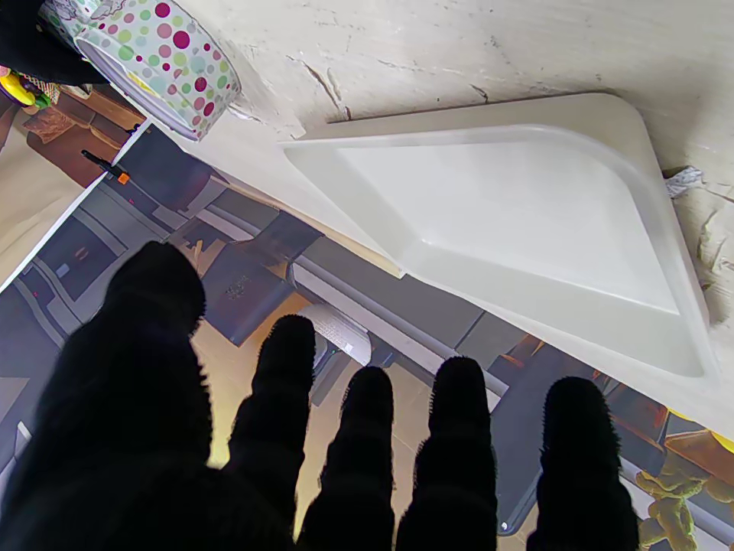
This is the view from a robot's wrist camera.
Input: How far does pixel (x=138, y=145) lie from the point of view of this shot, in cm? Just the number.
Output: 108.4
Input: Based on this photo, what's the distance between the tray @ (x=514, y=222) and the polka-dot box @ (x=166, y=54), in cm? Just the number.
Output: 31.8
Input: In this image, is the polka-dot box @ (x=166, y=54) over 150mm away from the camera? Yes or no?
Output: yes
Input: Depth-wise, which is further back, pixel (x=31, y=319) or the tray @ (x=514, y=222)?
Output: pixel (x=31, y=319)
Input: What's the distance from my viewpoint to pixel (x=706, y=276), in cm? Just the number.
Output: 24.2
